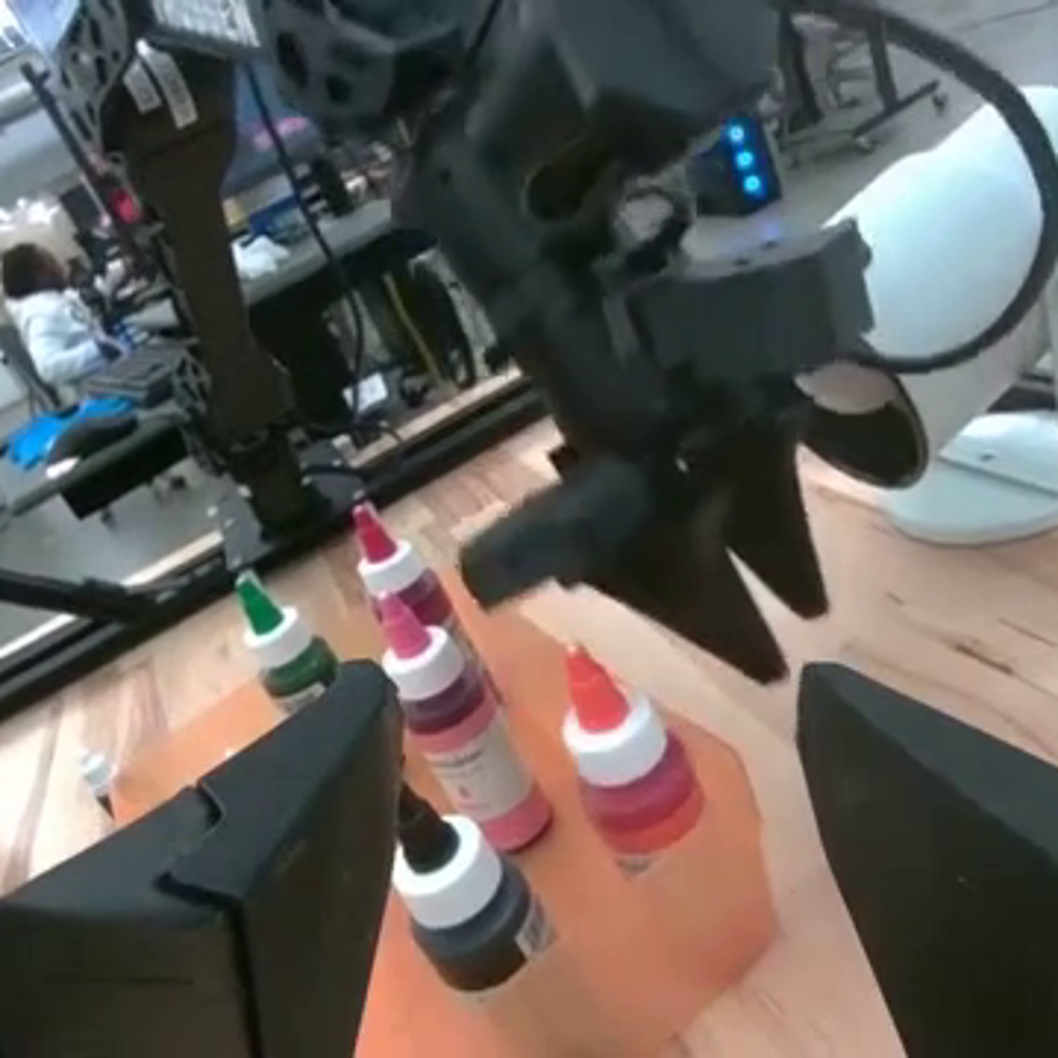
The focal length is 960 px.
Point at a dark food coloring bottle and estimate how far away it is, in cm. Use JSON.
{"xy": [480, 921], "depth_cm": 24.9}
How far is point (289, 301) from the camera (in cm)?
128.2
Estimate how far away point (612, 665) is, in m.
0.468
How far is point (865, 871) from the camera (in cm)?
9.0
